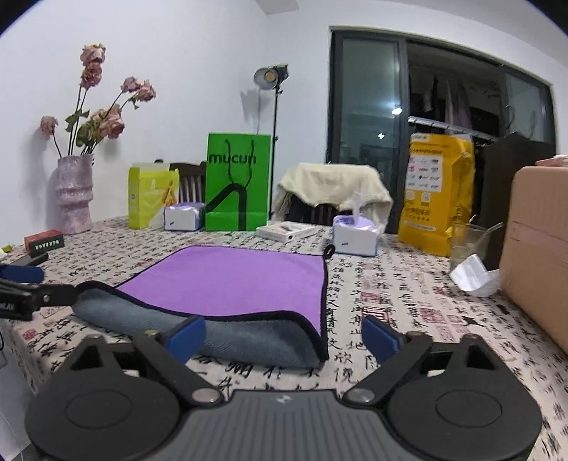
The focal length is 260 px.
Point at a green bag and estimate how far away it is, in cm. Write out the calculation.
Location: (237, 173)
Edge pixels: (205, 181), (268, 183)
Span in pixels = sqrt((268 - 205)**2 + (183 - 181)**2) = 63 px
Real span ~ 17.0 cm
Distance = focal length * real span / span in pixels = 260 * 17.0 / 63 = 70.2 cm
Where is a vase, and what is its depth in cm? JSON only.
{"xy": [74, 168], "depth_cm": 54.9}
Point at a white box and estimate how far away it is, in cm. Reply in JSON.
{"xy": [182, 216], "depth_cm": 66.5}
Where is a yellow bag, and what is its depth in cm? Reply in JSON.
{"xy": [438, 189], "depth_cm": 56.0}
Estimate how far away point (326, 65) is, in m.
1.742
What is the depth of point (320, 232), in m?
0.748
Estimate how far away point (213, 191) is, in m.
0.670
